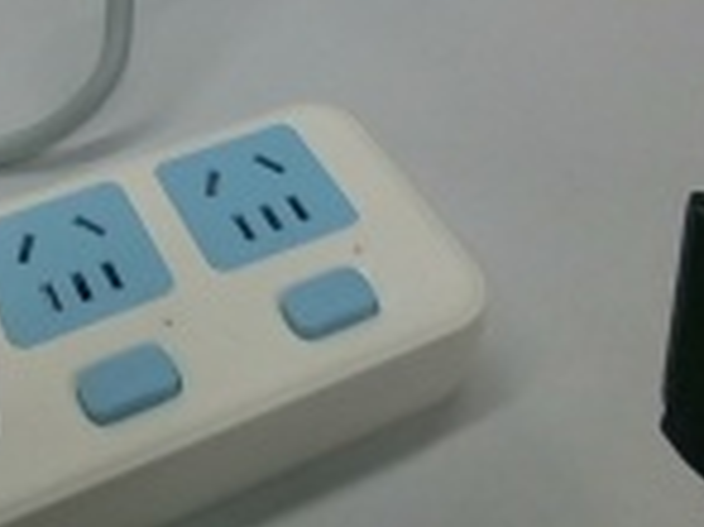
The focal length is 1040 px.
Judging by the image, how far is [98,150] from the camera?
0.889 ft

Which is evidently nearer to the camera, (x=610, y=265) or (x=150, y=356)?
(x=150, y=356)

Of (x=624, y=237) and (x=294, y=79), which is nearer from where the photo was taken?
(x=624, y=237)

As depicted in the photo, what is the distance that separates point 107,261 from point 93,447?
0.137ft

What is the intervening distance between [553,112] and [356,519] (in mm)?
138

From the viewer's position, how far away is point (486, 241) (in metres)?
0.26

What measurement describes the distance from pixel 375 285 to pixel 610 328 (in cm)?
6.7

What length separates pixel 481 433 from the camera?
0.745 feet

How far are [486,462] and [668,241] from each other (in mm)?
83

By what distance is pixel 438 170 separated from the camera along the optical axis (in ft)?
0.91

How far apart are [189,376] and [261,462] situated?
0.076 ft

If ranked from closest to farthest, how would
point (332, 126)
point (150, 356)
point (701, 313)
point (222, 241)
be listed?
1. point (701, 313)
2. point (150, 356)
3. point (222, 241)
4. point (332, 126)

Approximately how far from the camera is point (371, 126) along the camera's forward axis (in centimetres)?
28.6

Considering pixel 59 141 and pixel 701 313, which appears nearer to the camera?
pixel 701 313

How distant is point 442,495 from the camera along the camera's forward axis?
8.57 inches

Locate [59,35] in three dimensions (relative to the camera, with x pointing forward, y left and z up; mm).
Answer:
(301, 88, 68)

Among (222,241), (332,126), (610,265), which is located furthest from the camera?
(610,265)

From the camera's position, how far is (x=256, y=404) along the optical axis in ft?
0.63

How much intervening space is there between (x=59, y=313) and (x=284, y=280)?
4.5 centimetres

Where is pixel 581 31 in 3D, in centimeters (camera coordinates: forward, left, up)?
(32.5, -7.0, 7.2)

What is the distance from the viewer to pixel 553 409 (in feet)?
0.76

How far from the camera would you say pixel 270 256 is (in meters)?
0.21

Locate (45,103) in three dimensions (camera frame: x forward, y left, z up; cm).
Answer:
(28.2, 8.6, 4.5)
